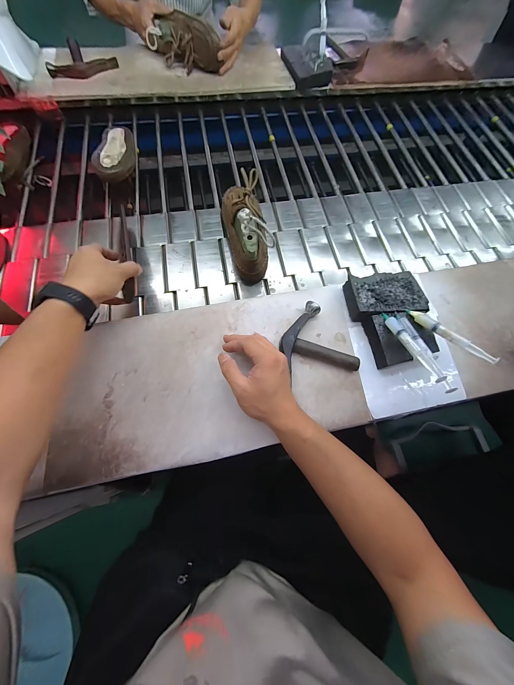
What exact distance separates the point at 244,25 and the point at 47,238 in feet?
2.633

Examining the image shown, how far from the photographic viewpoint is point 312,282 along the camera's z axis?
0.545 meters

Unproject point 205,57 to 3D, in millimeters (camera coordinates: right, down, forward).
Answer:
(-146, -808, 711)

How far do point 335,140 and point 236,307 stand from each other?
68.5cm

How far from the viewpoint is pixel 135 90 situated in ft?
2.268

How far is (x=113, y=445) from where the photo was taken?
36.4 cm

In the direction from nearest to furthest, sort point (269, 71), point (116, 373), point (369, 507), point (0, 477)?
1. point (0, 477)
2. point (369, 507)
3. point (116, 373)
4. point (269, 71)

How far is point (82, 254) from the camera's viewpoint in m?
0.367

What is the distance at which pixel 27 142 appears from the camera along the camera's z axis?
0.637m

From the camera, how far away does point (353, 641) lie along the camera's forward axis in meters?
0.296

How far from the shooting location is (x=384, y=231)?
619mm

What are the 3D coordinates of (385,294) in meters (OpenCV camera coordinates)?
(0.230, -0.087, 0.448)

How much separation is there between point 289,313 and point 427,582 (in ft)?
1.251

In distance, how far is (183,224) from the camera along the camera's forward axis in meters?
0.590

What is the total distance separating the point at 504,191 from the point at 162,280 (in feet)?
3.182

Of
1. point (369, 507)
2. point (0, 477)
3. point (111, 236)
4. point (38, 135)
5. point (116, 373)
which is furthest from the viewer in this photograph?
point (38, 135)

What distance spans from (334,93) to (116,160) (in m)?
0.715

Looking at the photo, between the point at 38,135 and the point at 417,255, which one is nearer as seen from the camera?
the point at 417,255

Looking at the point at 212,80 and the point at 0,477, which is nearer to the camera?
the point at 0,477

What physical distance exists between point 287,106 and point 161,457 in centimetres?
103.6

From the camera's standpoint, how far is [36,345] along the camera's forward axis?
0.286 meters

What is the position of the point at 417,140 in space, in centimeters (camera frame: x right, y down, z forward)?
(50.9, -64.2, 79.5)

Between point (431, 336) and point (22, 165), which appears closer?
point (431, 336)
